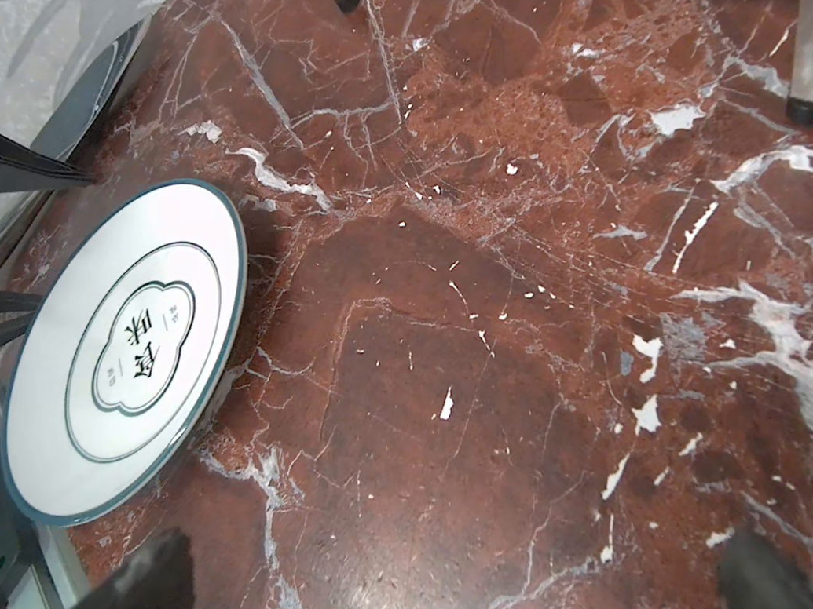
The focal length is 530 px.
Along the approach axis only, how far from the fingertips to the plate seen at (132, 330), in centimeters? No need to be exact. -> 22
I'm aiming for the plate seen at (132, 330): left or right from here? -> left
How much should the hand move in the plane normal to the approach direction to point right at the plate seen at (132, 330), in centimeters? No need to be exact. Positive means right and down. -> (-20, 11)
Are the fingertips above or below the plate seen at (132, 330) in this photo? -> below
